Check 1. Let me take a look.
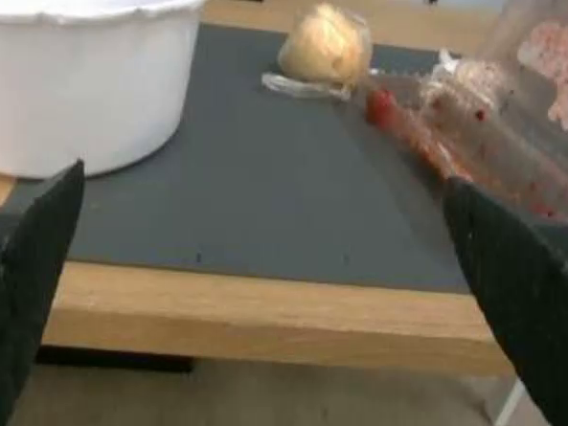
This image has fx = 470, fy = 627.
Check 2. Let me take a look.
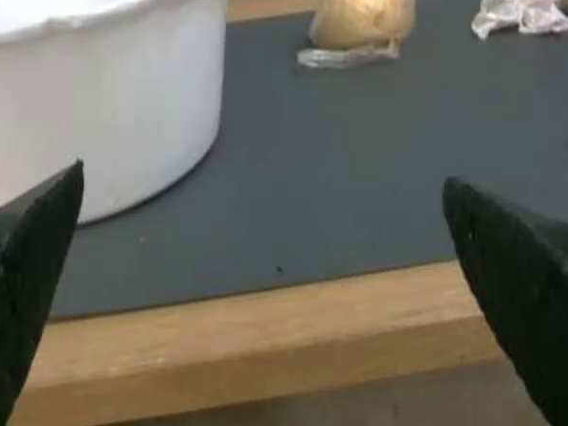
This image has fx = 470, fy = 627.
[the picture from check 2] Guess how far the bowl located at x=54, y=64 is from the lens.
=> 20.3 centimetres
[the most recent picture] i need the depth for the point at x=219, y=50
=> 28.5 centimetres
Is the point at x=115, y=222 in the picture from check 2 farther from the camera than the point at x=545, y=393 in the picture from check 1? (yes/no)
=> yes
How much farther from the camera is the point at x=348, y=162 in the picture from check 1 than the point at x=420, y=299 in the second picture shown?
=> 16.7 centimetres
